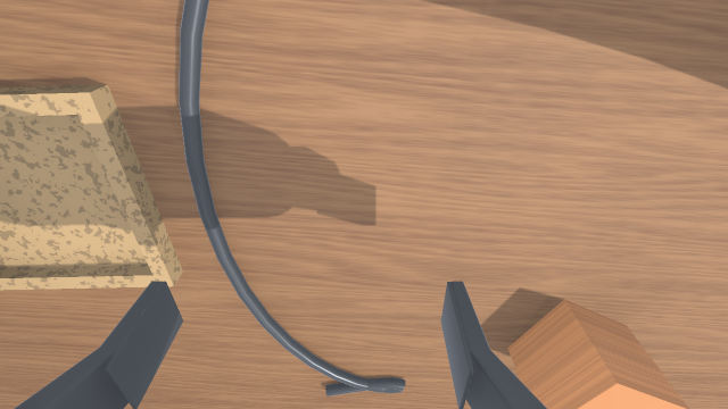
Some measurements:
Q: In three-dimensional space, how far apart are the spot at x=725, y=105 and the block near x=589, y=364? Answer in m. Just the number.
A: 0.121
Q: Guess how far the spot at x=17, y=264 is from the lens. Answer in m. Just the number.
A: 0.175
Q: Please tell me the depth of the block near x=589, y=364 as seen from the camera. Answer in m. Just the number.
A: 0.167
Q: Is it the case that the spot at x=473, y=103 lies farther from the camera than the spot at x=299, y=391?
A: No
